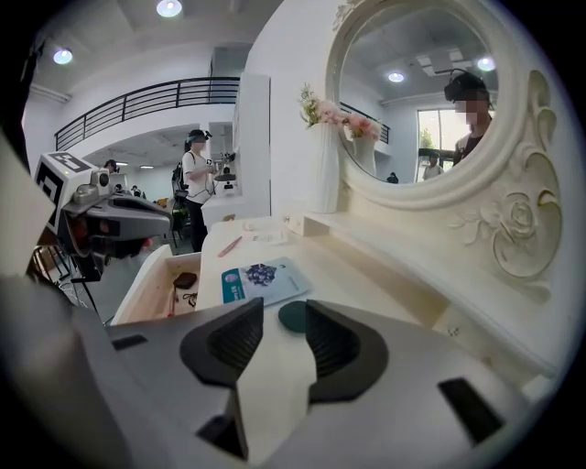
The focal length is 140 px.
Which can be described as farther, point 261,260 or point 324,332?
point 261,260

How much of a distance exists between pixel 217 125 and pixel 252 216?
2.90m

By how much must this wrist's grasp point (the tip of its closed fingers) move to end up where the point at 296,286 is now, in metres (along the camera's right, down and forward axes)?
(0.024, 0.038, 0.129)

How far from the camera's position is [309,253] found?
34.5 centimetres

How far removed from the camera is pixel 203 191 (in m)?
1.35

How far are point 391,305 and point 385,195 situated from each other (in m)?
0.23

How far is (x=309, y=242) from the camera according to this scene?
1.326 ft

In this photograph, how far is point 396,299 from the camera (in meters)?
0.19

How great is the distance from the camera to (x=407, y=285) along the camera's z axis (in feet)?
0.70

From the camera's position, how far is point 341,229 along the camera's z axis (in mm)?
273

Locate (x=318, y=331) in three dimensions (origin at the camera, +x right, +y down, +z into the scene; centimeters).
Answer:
(2.1, 6.4, 8.0)

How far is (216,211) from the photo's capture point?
1.08 m

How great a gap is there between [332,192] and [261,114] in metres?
1.10

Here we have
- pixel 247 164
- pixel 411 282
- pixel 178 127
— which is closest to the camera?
pixel 411 282

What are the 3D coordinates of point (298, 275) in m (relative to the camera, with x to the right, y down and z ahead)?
(0.024, 0.080, 0.265)

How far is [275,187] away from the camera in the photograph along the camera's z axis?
1.08 m

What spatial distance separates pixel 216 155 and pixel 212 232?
3390 mm

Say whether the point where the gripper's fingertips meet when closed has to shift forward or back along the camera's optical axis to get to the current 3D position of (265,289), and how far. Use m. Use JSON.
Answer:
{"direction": "forward", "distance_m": 0.121}

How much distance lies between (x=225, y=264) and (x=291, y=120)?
0.79m

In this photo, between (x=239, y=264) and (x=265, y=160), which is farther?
(x=265, y=160)

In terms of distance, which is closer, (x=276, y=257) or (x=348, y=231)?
(x=348, y=231)

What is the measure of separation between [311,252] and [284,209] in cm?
24.8

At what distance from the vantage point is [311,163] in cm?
35.6

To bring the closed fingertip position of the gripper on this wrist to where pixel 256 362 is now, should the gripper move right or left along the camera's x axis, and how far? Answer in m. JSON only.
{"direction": "left", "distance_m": 0.027}

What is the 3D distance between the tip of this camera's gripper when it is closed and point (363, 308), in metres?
0.16

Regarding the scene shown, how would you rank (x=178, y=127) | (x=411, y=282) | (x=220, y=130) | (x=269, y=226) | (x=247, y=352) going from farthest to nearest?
(x=220, y=130) → (x=178, y=127) → (x=269, y=226) → (x=411, y=282) → (x=247, y=352)

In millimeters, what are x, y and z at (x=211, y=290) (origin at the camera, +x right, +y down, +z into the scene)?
(-139, 103, 226)
